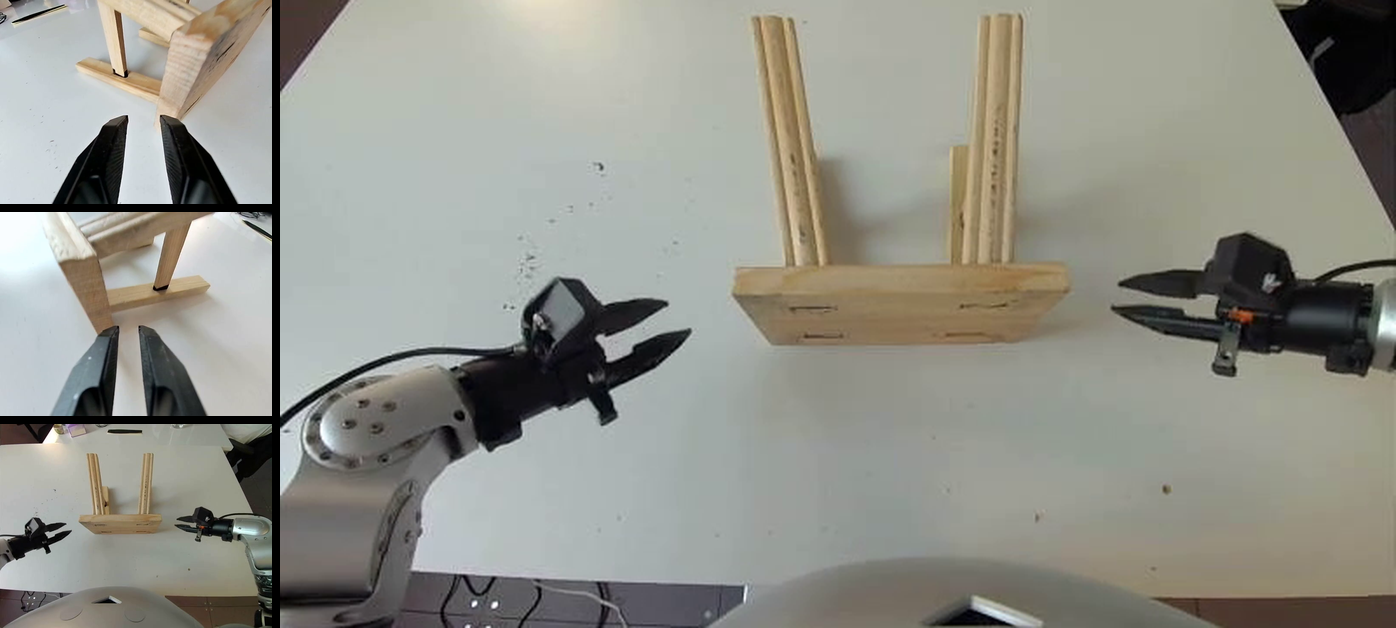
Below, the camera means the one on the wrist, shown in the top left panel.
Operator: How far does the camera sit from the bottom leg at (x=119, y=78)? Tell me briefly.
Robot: 22.7cm.
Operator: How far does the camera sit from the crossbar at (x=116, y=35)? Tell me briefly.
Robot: 18.0cm.
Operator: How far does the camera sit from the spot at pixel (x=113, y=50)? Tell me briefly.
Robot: 20.0cm.
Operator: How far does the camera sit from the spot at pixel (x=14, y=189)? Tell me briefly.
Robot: 14.9cm.
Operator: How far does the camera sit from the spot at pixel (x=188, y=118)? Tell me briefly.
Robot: 18.7cm.
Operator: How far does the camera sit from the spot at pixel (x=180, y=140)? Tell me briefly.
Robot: 6.5cm.
